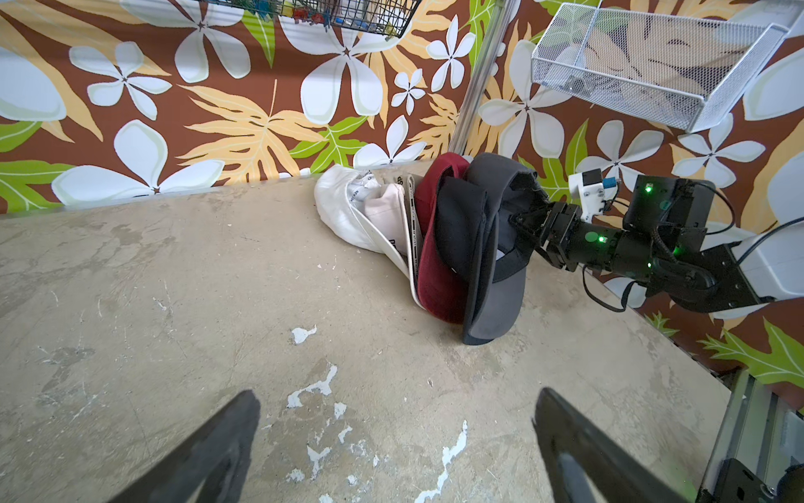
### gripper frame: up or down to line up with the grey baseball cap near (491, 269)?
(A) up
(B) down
(B)

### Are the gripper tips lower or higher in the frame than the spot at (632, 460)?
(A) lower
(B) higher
(B)

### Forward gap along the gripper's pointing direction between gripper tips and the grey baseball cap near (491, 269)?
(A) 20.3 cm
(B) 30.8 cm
(A)

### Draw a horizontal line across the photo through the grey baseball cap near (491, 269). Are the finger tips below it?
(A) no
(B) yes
(B)

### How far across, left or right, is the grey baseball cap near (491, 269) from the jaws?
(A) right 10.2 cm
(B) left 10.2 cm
(A)

